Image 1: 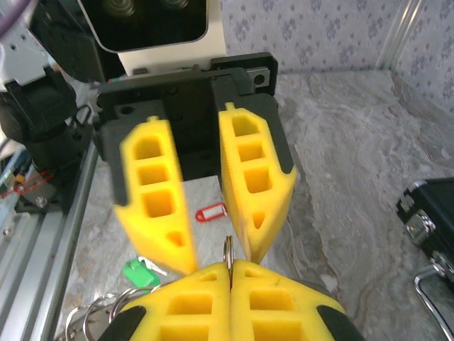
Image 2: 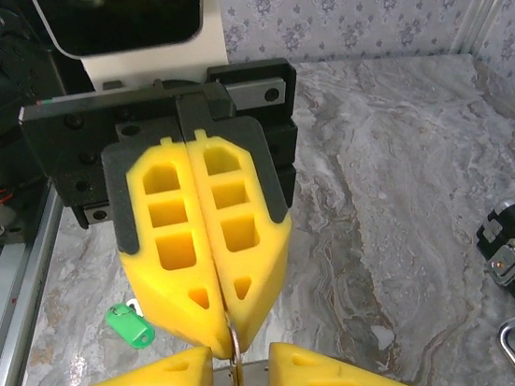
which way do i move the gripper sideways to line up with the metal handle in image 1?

right

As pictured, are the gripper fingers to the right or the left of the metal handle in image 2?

left

